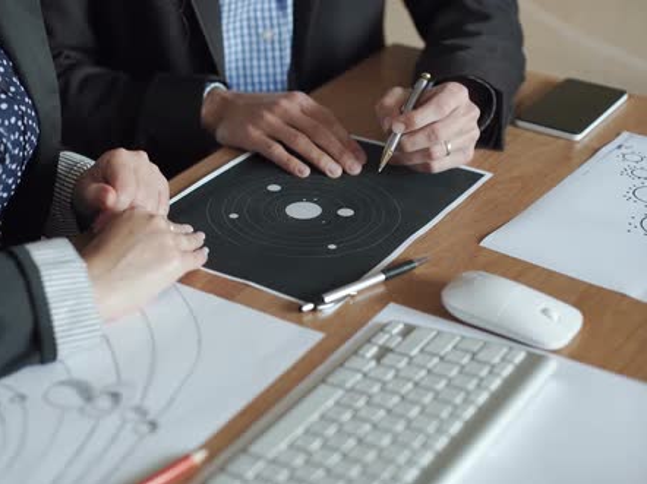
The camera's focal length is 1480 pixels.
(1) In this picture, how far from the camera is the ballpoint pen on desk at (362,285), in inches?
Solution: 44.7 in
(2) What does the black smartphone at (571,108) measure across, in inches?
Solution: 2.4 in
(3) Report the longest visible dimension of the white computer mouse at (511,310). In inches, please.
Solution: 4.1 in
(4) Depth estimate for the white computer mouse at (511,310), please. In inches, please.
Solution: 42.5 in
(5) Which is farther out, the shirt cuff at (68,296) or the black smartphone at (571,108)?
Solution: The black smartphone
